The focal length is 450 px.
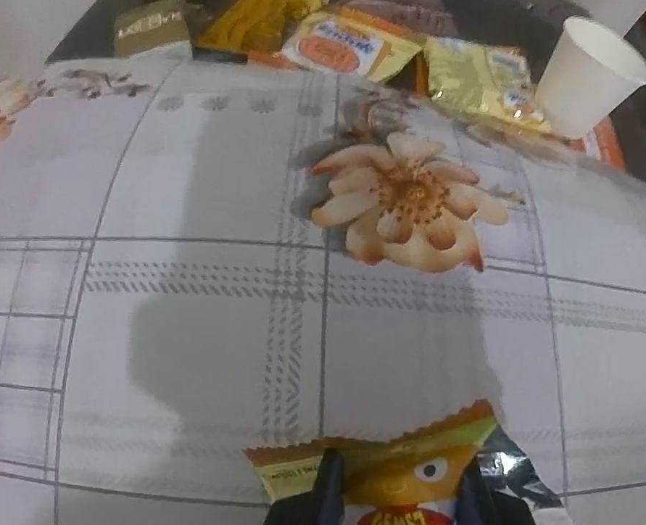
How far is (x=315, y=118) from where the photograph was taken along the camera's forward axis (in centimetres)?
22.4

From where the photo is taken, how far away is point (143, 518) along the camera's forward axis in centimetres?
13.2

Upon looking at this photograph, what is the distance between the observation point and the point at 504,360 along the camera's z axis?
0.171 metres

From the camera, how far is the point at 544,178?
225 millimetres

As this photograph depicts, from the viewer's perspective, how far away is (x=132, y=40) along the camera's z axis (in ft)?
0.927

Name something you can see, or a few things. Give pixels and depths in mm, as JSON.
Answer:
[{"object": "paper cup", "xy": [591, 78], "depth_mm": 258}, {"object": "flowered tablecloth", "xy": [173, 302], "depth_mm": 170}]

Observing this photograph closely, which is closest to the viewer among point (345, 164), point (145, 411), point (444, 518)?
point (444, 518)

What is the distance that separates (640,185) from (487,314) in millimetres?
192

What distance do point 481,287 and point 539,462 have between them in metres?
0.079

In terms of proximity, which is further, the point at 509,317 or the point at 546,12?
the point at 546,12

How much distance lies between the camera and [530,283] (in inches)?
7.46

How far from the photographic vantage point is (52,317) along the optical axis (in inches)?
6.44

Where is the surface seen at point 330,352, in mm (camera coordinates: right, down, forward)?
(3, 34, 166)

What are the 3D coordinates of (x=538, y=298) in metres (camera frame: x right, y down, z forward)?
(0.097, 0.014, 0.186)

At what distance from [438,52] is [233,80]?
0.542ft

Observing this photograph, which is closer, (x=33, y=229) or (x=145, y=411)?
(x=145, y=411)

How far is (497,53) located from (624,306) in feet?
0.784

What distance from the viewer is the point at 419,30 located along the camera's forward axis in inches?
13.72
